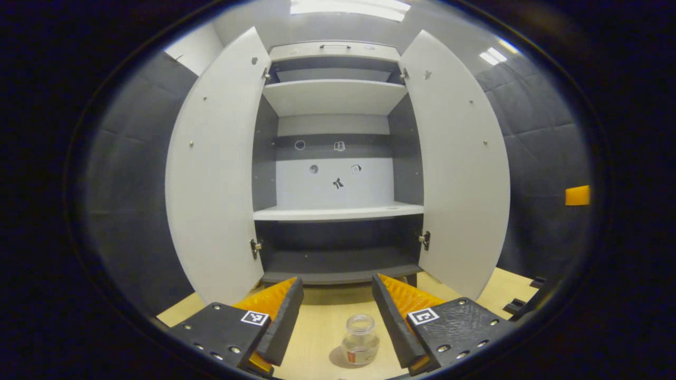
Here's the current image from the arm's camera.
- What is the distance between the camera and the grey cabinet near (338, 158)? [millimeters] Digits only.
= 684
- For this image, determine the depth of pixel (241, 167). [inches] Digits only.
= 13.7
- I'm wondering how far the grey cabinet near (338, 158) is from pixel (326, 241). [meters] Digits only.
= 0.386
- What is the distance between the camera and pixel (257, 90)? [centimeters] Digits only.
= 37.2
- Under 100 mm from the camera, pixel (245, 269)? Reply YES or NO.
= NO.
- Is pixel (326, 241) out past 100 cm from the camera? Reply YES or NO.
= NO.
